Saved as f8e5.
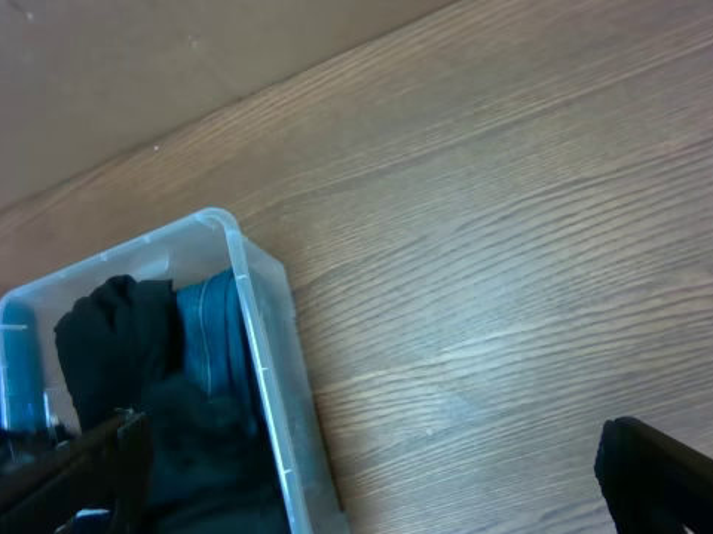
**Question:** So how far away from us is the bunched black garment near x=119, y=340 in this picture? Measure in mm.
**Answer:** Roughly 460mm

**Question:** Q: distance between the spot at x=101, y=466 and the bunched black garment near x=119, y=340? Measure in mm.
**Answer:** Roughly 422mm

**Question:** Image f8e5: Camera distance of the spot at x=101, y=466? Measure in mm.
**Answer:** Roughly 80mm

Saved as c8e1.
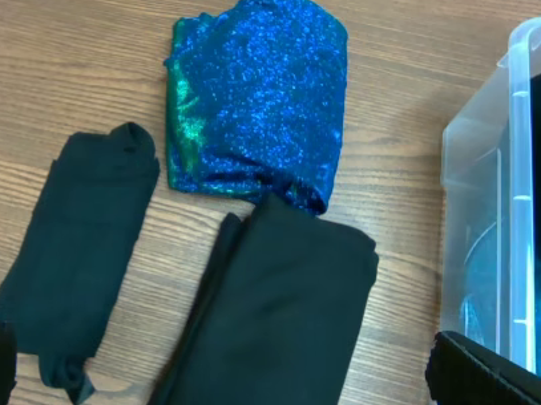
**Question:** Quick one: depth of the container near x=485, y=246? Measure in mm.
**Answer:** Roughly 341mm

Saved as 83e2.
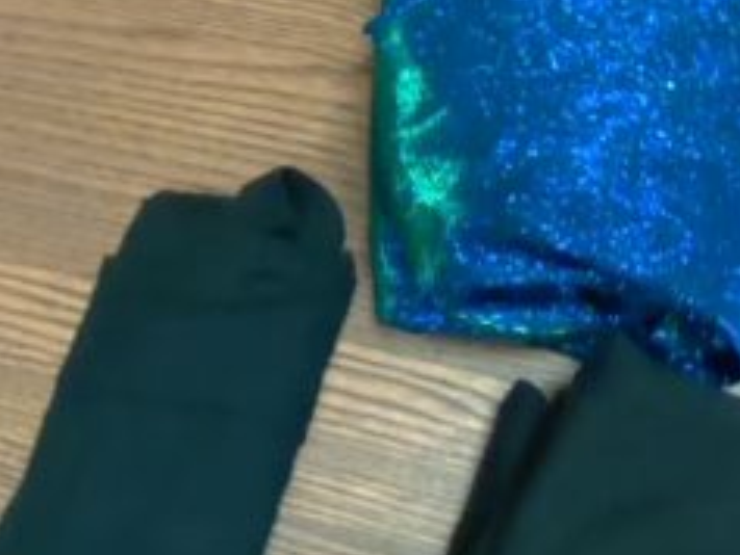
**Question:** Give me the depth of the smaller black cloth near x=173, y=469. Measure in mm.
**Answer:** Roughly 373mm

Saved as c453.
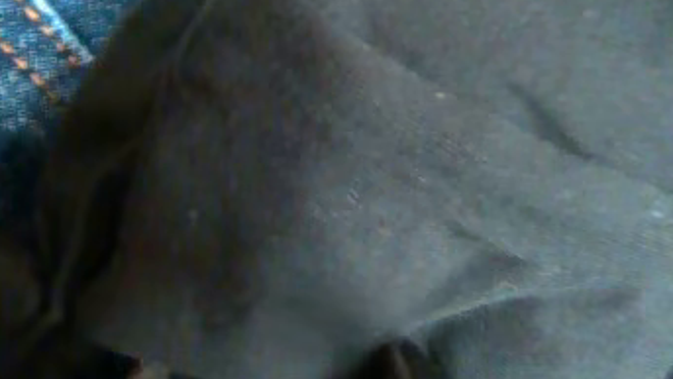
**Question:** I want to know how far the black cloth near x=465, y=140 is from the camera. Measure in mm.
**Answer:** Roughly 87mm

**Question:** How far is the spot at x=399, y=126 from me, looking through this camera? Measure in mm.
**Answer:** Roughly 84mm

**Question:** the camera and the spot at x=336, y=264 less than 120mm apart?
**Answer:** Yep

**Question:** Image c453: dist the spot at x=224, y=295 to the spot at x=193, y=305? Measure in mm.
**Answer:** Roughly 4mm

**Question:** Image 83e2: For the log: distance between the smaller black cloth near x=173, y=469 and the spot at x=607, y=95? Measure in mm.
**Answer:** Roughly 207mm

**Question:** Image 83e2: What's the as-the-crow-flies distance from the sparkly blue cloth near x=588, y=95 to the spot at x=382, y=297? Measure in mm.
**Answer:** Roughly 112mm

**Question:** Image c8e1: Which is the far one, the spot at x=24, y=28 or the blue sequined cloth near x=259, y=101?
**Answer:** The spot at x=24, y=28

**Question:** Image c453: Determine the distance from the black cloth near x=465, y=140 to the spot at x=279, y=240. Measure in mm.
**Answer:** Roughly 28mm

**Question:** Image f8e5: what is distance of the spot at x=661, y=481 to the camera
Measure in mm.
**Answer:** Roughly 74mm

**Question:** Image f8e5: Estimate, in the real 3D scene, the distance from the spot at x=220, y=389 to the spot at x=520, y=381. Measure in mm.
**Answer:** Roughly 284mm

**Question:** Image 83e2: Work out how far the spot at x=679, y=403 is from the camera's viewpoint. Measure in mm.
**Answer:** Roughly 332mm

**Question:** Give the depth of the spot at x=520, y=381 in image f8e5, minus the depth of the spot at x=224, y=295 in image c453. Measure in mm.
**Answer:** 371mm

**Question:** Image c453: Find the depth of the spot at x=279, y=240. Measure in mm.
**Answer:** Roughly 82mm

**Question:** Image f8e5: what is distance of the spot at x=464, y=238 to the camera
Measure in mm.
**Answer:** Roughly 497mm

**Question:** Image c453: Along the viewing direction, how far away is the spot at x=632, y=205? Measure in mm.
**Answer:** Roughly 97mm

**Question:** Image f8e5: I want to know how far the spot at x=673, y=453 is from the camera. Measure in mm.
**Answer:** Roughly 72mm

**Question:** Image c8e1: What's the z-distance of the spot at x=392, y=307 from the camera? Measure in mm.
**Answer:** Roughly 403mm

